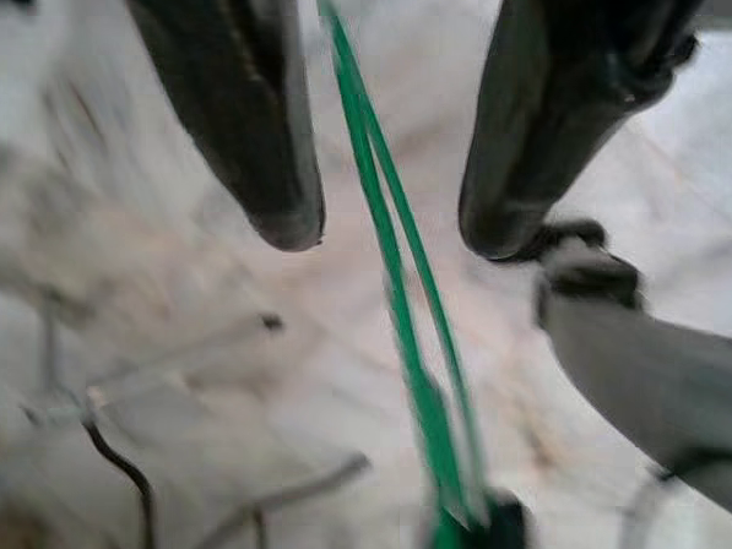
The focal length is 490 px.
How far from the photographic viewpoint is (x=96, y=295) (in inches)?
35.71

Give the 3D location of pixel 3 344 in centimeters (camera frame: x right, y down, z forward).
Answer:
(-73.8, 14.3, 96.5)

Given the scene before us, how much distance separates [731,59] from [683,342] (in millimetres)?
588

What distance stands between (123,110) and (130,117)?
0.59 inches

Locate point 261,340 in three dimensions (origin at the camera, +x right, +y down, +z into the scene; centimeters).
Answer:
(-19.5, 12.2, 90.3)

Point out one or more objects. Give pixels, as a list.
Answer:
- green wires (391, 259)

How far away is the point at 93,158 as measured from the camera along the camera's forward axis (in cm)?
82.4

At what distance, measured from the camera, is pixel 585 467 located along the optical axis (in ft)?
3.115

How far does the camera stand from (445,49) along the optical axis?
68.7cm

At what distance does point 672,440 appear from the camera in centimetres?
25.9

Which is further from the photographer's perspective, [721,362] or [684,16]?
[721,362]

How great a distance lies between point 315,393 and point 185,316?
28.6 centimetres

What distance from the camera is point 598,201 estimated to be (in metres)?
0.743

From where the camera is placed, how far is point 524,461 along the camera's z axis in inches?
37.60

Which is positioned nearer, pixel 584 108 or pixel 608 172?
pixel 584 108

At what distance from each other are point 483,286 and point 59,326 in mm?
812

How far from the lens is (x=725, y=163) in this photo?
2.333 feet

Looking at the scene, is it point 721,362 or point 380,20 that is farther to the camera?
point 380,20
